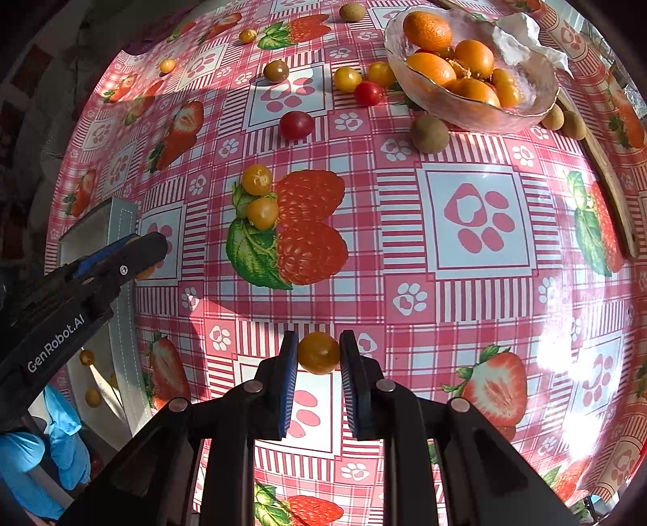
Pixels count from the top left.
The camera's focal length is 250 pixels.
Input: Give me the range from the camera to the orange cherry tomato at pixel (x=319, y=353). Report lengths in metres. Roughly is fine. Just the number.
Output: 0.12
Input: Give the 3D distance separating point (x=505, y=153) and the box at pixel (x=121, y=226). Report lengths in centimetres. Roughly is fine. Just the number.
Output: 33
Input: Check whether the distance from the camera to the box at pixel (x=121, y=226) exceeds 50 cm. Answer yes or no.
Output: No.
